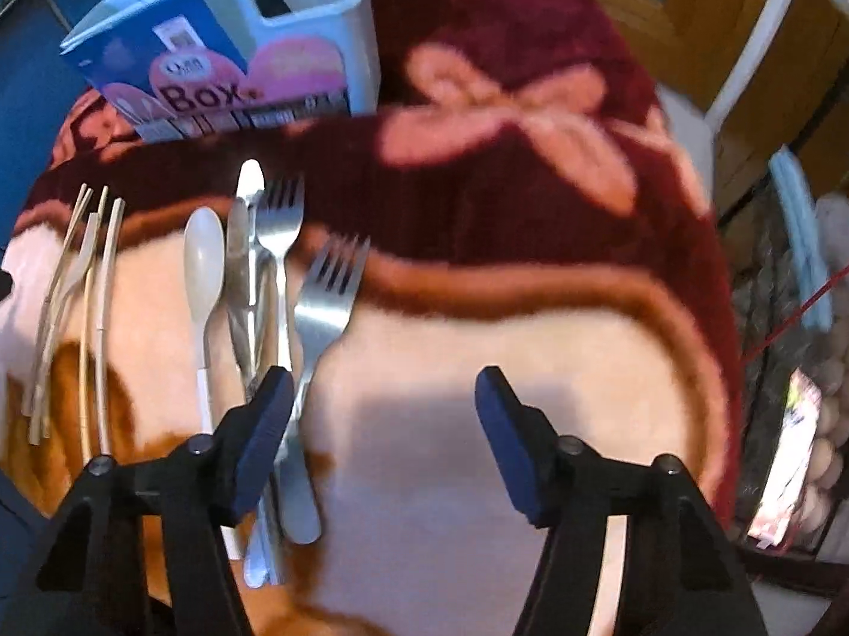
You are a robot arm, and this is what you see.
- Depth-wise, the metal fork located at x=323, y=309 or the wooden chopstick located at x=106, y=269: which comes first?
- The metal fork
